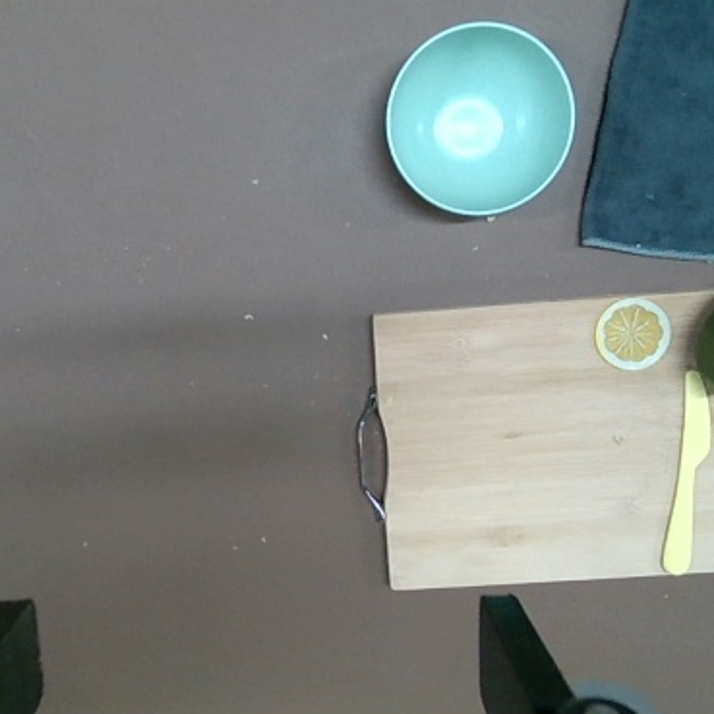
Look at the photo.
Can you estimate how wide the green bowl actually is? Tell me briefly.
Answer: Something like 13.4 cm.
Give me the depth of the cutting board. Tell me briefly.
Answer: Roughly 61.0 cm.
